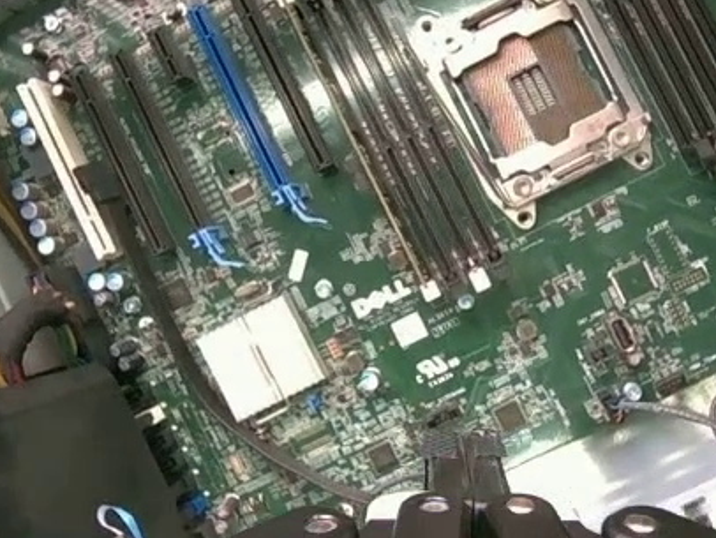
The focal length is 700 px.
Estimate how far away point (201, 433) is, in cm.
31.3
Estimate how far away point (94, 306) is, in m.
0.311
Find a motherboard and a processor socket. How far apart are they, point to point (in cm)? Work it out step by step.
Motherboard: pixel (404, 108), depth ≈ 30.6 cm
Processor socket: pixel (529, 82), depth ≈ 30.1 cm
Gap across the image ≈ 5.5 cm
Depth gap = 30.6 - 30.1 = 0.5 cm
Total distance = √(gap across the image² + depth gap²) = √(5.5² + 0.5²) = 5.5 cm
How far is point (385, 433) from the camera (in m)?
0.307
